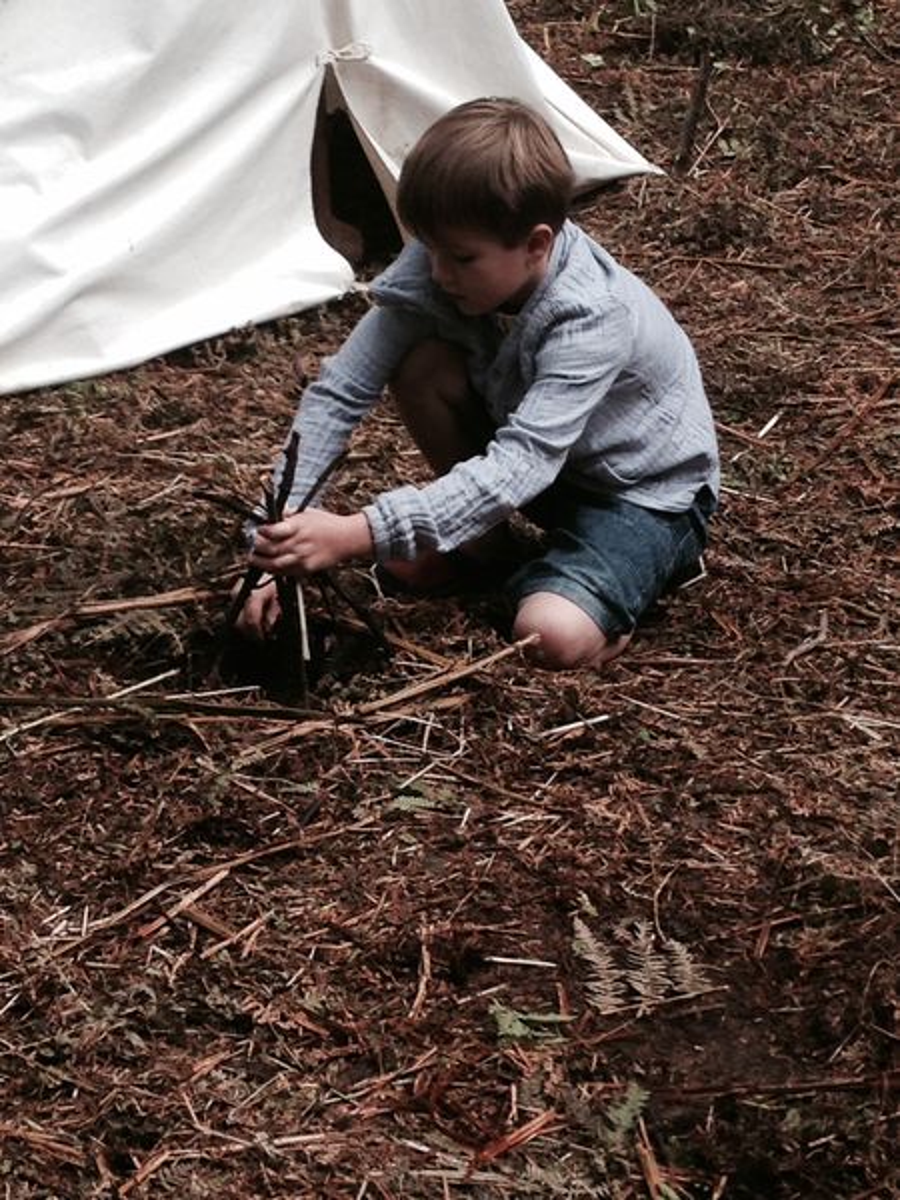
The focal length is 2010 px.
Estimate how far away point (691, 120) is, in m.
5.801
